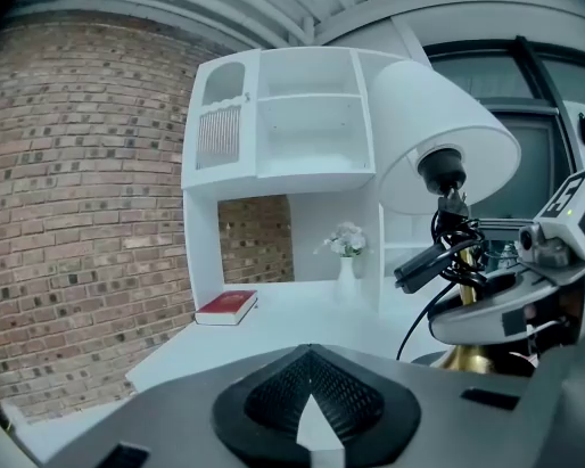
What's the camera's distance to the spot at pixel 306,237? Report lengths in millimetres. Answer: 1256 mm.
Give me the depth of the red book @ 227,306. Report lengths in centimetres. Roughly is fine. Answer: 60 cm.
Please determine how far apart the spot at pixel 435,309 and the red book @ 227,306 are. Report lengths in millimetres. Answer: 645 mm.
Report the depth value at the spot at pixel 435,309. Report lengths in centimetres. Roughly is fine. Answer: 12 cm.
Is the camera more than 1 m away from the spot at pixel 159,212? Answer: No.
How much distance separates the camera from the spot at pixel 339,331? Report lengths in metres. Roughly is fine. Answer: 0.45 m.
